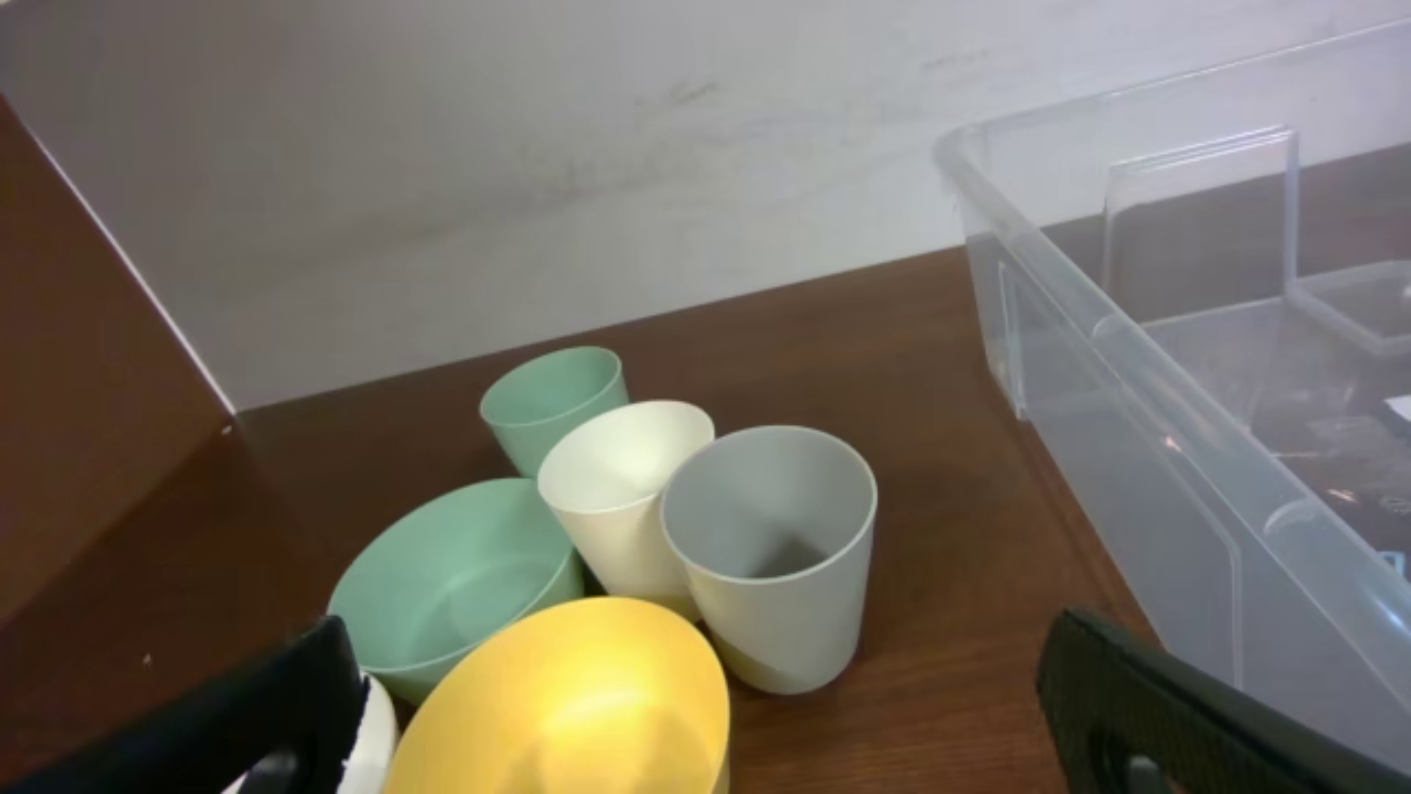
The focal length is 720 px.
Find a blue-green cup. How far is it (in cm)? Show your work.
Position in the image: (565, 387)
Endpoints: (499, 442), (611, 352)
Size in pixels = sqrt((611 - 499)**2 + (442 - 352)**2) = 144 px
Real size ~ 7.7 cm
Depth = focal length * real size / size in pixels = 720 * 7.7 / 144 = 38.5 cm
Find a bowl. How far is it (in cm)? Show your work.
Position in the image: (580, 706)
Endpoints: (433, 695), (726, 695)
Size in pixels = 726 - 433 = 293 px
Real size ~ 10.8 cm
Depth = focal length * real size / size in pixels = 720 * 10.8 / 293 = 26.5 cm
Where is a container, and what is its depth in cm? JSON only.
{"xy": [1187, 201], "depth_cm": 40.5}
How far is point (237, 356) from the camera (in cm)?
68.0
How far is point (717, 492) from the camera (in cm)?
27.7
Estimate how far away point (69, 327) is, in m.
0.58
